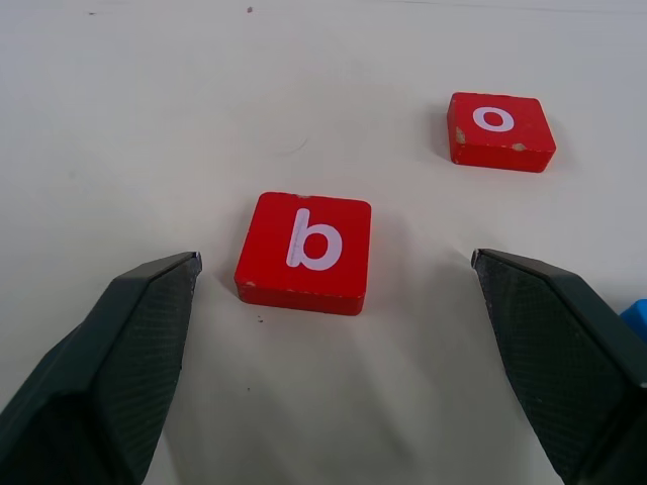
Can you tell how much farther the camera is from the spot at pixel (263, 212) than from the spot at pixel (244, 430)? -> 2.1 centimeters
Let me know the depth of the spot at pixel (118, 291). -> 7.0 centimeters
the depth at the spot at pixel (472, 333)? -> 9.9 centimeters
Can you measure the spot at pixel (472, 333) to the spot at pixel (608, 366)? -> 4.1 centimeters
